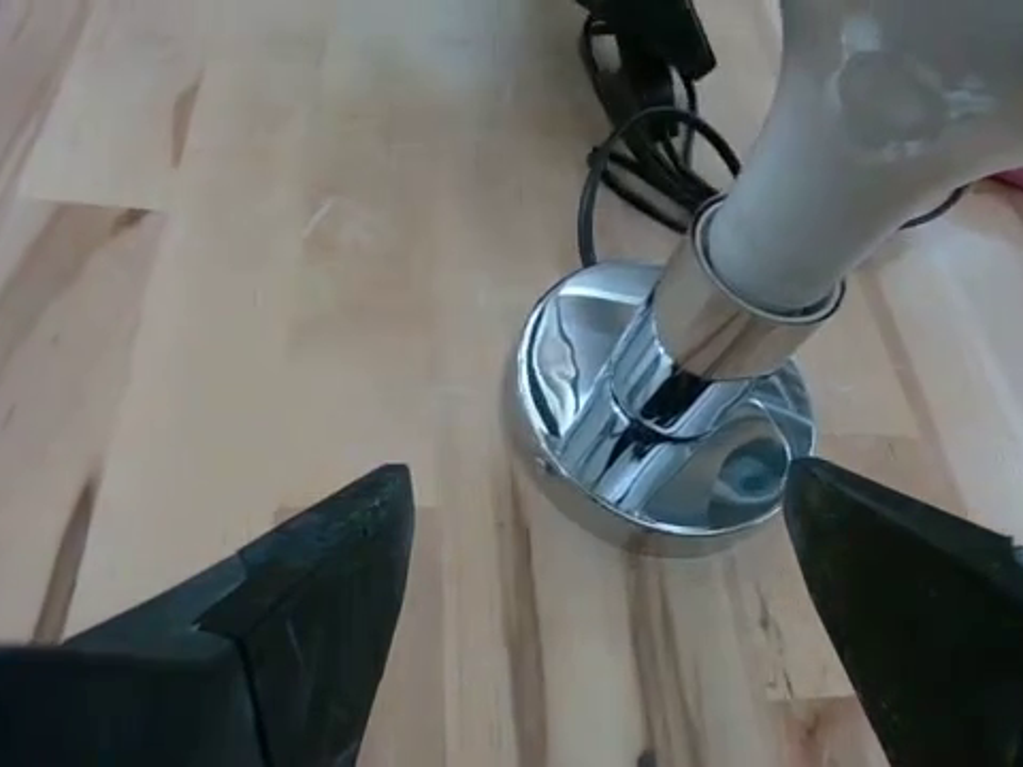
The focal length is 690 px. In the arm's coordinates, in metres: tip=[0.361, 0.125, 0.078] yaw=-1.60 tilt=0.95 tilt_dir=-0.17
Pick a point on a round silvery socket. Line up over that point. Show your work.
Round silvery socket: at (659, 427)
Spot straight below the gripper: (513, 634)
Gap right in the picture: about 0.035 m
Gap up in the picture: about 0.052 m
Picture right, in the arm's axes = (cos(yaw), sin(yaw)) = (cos(-1.60), sin(-1.60)) = (-0.029, -1.000)
Picture up, in the arm's axes = (-sin(yaw), cos(yaw)) = (1.000, -0.029)
Move = gap right * picture right + gap up * picture up = 0.035 * (-0.029, -1.000) + 0.052 * (1.000, -0.029) = (0.051, -0.037) m
New position = tip + move = (0.361, 0.125) + (0.051, -0.037) = (0.412, 0.088) m
Length of the move = sqrt(0.051^2 + (-0.037)^2) = 0.063 m
Already lined up (within 0.02 m)? 0.063 >= 0.02, so no
